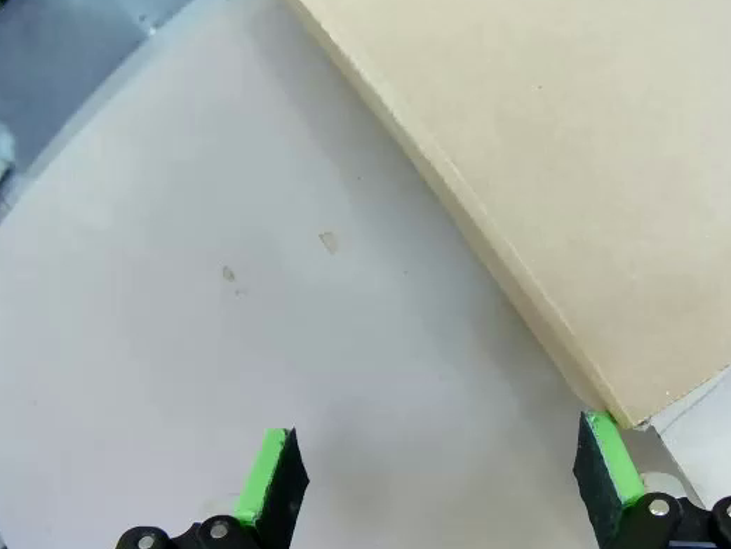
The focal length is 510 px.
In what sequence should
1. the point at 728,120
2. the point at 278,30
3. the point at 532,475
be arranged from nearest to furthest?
the point at 728,120, the point at 532,475, the point at 278,30

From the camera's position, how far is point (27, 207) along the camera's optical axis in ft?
1.070

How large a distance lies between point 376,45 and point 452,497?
19.9 centimetres

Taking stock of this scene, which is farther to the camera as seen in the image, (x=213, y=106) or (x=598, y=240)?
(x=213, y=106)

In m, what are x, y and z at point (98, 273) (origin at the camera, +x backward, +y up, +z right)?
(-0.297, 0.002, -0.172)

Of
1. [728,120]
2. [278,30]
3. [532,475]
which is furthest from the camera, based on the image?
[278,30]

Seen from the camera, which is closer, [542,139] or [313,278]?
[542,139]

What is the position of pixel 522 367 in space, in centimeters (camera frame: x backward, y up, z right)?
(-22.7, -4.3, 7.3)

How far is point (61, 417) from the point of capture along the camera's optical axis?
0.961ft

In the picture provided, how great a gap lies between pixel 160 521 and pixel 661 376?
27.9 centimetres

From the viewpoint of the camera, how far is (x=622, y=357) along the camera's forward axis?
0.391 feet

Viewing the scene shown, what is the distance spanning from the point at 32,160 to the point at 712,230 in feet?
6.361

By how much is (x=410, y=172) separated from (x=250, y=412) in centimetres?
15.0

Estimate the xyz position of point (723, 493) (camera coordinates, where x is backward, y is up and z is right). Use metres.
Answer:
(-0.113, -0.064, 0.104)

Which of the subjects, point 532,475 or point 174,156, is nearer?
point 532,475

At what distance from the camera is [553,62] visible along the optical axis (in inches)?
5.27

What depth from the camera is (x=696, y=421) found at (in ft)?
0.390

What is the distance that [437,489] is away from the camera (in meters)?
0.228

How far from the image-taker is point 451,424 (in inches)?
9.11

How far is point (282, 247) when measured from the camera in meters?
0.265

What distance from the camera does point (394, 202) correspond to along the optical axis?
9.95 inches

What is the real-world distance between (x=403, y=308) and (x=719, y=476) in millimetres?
161

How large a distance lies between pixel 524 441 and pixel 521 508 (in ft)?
0.112
